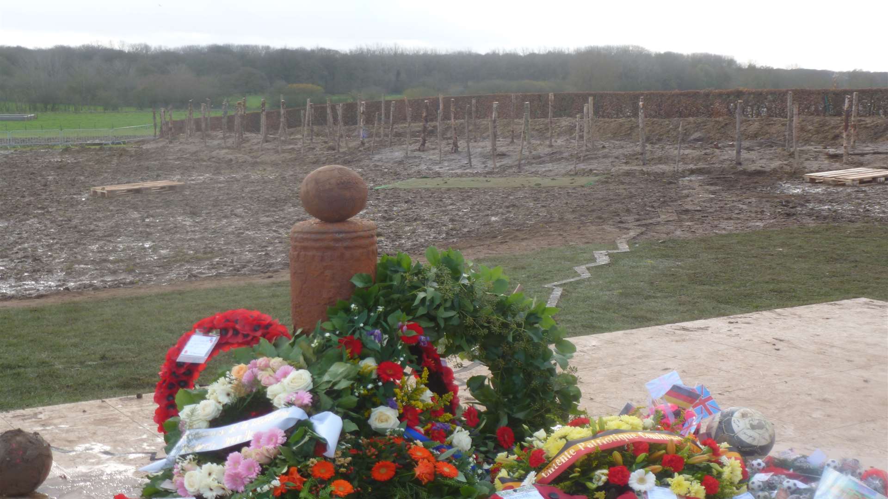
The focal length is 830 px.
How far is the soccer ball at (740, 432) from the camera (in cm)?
342.6
